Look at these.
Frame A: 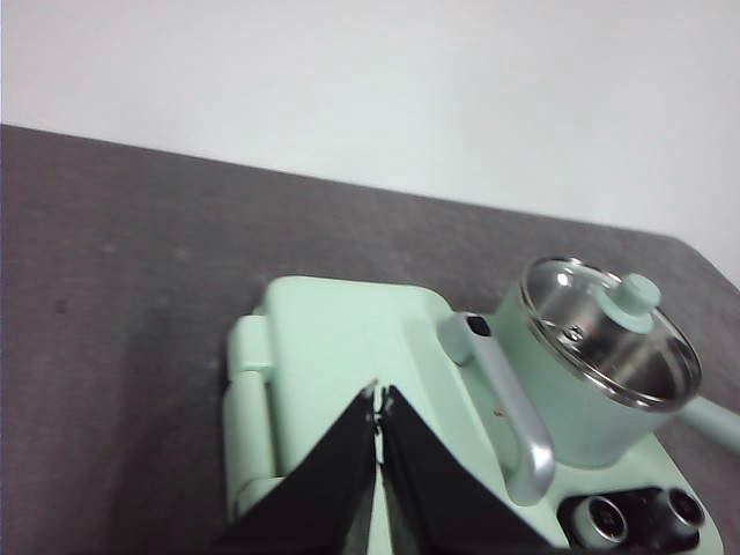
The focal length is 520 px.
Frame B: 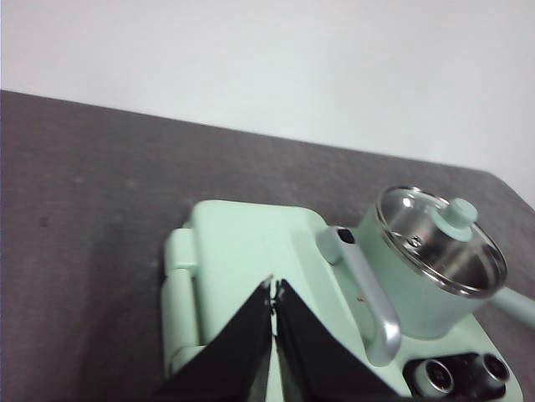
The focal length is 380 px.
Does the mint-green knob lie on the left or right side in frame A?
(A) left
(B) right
(B) right
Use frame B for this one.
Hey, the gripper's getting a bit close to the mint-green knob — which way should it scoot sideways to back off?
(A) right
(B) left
(B) left
